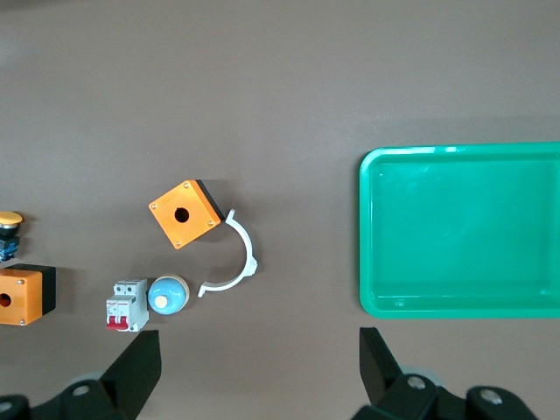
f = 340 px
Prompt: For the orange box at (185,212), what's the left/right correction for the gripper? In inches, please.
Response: Best guess: 5.0 inches to the left.

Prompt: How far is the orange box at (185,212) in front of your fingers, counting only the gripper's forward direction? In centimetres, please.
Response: Something like 33.9 centimetres.

